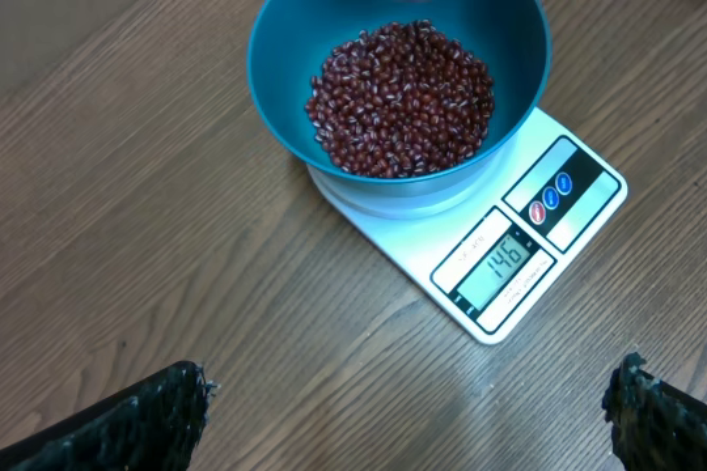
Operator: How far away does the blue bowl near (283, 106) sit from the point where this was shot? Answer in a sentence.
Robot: The distance from the camera to the blue bowl near (283, 106) is 0.259m.
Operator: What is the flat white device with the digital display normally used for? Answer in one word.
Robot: Weighing
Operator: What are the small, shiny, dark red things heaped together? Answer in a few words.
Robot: Dried red beans
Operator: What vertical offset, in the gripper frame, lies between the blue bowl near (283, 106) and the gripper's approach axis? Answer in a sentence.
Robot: Seen from the wrist camera, the blue bowl near (283, 106) sits off the gripper axis vertically, at 0.030m up.
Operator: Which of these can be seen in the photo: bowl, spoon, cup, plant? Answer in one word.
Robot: Bowl
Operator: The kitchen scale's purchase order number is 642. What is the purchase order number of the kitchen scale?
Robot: The kitchen scale's purchase order number is 642.
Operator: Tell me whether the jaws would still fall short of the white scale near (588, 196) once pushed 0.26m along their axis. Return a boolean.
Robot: false
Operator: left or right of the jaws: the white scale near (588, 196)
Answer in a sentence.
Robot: To center on the white scale near (588, 196), the arm must translate right.
